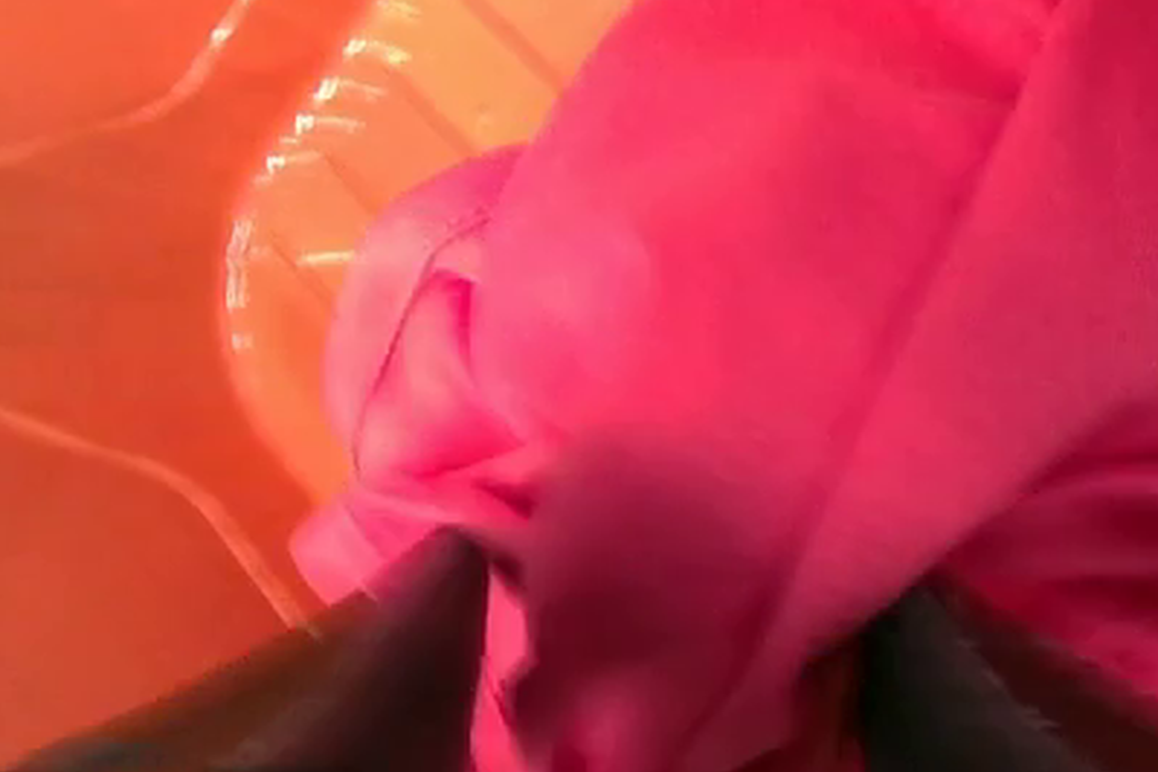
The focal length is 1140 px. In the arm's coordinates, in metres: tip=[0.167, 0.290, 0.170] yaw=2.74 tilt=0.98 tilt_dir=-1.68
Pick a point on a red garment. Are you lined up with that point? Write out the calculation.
Red garment: pixel (921, 248)
Spot straight below the gripper: (660, 548)
Offset right in the picture ≈ 0.036 m
Offset up in the picture ≈ 0.036 m
Picture right, in the arm's axes = (cos(yaw), sin(yaw)) = (cos(2.74), sin(2.74)) = (-0.920, 0.391)
Picture up, in the arm's axes = (-sin(yaw), cos(yaw)) = (-0.391, -0.920)
Move = offset right × picture right + offset up × picture up = 0.036 × (-0.920, 0.391) + 0.036 × (-0.391, -0.920) = (-0.047, -0.019) m
Target = tip + move = (0.167, 0.290) + (-0.047, -0.019) = (0.120, 0.271) m
Distance to move = √((-0.047)² + (-0.019)²) = 0.051 m
Lined up (within 0.02 m)? 0.051 ≥ 0.02, so no
